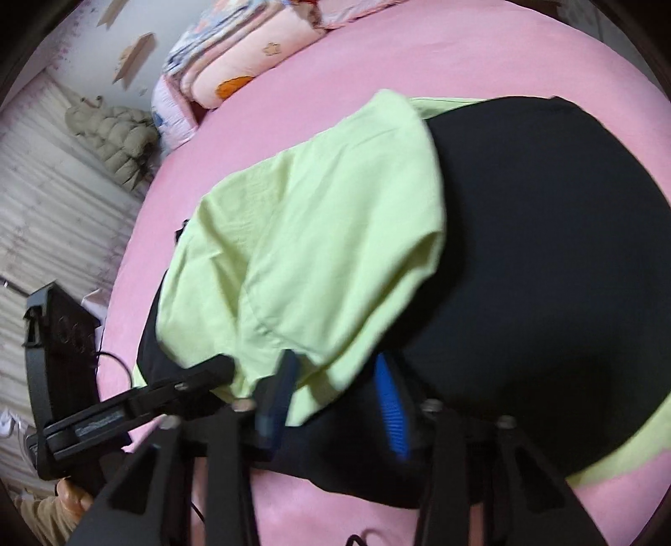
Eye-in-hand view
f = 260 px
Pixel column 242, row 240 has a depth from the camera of 18.6 cm.
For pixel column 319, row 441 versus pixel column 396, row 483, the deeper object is pixel column 319, row 441.
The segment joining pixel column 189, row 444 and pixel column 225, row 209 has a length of 18.2 cm.
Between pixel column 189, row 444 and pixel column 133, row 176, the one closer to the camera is pixel column 189, row 444.
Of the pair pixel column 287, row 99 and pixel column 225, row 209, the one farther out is pixel column 287, row 99.
